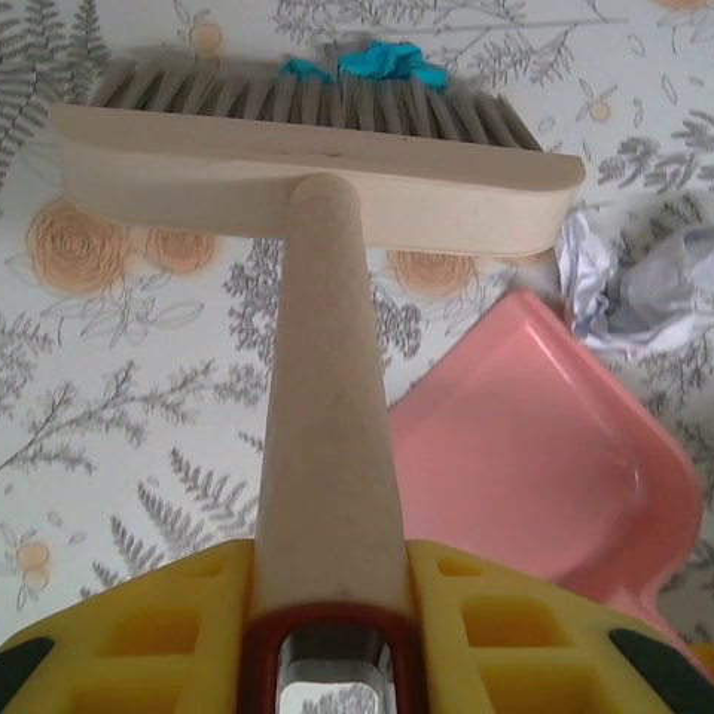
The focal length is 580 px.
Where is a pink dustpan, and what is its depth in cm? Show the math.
Position in the image: (533, 467)
Endpoints: (428, 373), (655, 600)
Span in pixels = sqrt((655 - 428)^2 + (600 - 373)^2) = 321 px
Physical span: about 13.9 cm
Depth = focal length * physical span / span in pixels = 580 * 13.9 / 321 = 25.1 cm
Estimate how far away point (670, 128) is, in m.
0.259
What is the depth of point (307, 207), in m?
0.141
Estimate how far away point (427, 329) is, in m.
0.251
